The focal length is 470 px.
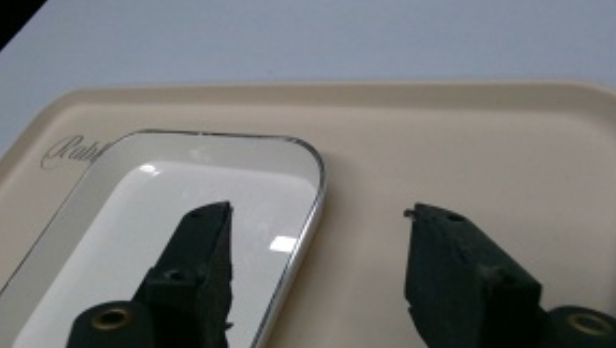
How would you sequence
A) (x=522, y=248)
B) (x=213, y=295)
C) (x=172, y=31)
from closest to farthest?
1. (x=213, y=295)
2. (x=522, y=248)
3. (x=172, y=31)

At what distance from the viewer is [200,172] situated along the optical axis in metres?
0.249

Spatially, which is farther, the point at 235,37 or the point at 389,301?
the point at 235,37

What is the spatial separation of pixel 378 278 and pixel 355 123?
0.082m

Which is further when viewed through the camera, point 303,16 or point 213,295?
point 303,16

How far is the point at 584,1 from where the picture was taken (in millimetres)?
226

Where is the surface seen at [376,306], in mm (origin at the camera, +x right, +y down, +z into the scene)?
(25, 48, 168)

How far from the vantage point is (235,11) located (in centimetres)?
35.2

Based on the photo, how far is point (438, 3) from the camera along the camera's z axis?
0.266 metres

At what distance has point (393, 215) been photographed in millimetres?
189

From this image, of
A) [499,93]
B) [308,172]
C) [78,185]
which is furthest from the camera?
[78,185]

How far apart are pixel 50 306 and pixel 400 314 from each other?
184 mm

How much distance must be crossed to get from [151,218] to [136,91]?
0.368ft

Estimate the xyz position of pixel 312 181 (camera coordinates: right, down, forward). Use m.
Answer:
(0.002, 0.004, 0.215)

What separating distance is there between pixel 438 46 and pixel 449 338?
191mm

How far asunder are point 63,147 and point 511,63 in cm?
29.1

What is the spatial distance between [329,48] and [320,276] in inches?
5.87

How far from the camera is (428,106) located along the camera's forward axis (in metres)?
0.214

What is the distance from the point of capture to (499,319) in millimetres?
72

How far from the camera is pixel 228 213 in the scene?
0.104 m

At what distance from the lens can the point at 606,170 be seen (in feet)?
0.552

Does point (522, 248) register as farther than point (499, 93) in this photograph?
No

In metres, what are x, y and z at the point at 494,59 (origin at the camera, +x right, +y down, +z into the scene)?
(0.086, -0.053, 0.226)
